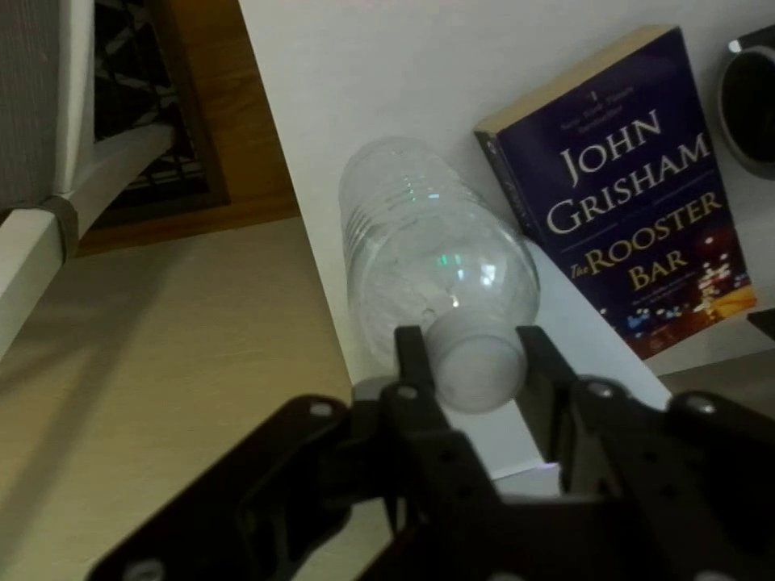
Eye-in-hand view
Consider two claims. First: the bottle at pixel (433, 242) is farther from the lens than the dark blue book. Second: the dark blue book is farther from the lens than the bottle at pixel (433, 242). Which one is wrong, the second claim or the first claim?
The first claim.

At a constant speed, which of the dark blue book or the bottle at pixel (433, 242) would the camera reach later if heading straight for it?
The dark blue book.

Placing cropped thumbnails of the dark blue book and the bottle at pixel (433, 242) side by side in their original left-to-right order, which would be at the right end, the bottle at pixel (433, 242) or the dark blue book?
The dark blue book.

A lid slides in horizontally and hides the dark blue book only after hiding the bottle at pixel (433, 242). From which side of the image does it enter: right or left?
Left.

